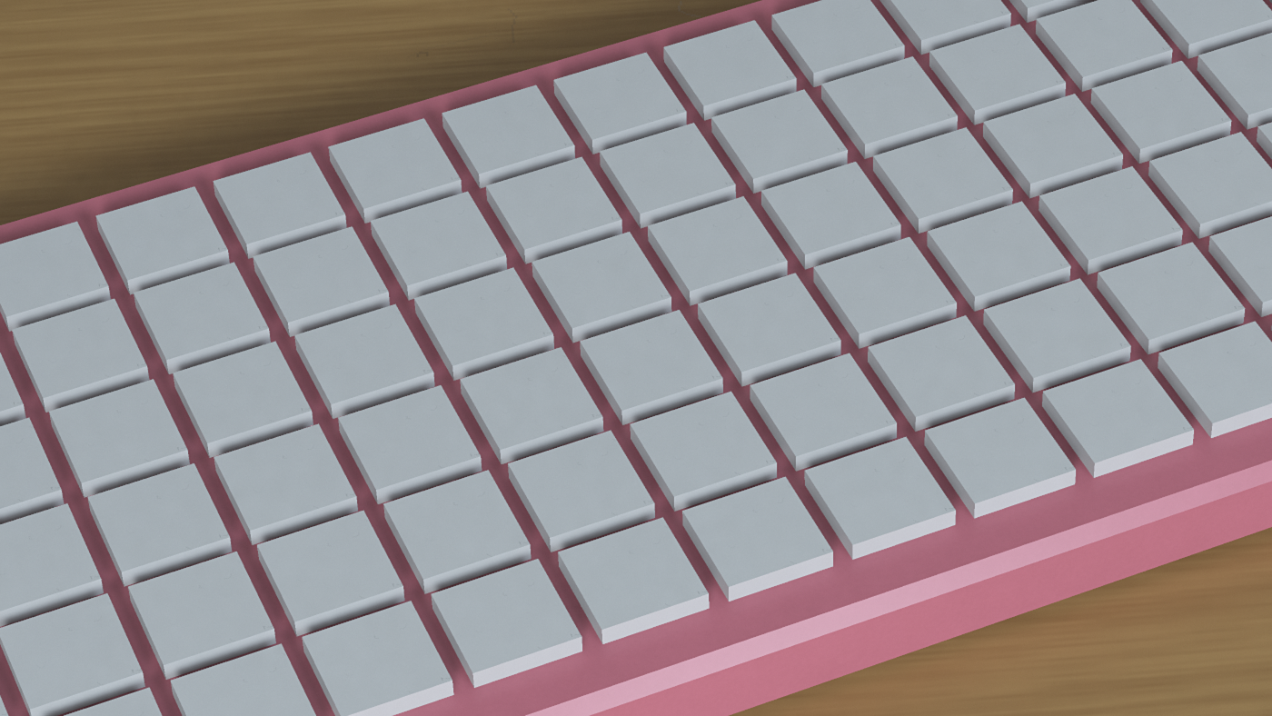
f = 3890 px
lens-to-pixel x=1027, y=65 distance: 617 millimeters.
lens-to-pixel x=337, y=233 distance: 594 millimeters.
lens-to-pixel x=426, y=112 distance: 618 millimeters.
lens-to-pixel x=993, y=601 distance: 549 millimeters.
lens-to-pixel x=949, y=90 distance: 617 millimeters.
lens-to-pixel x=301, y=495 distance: 554 millimeters.
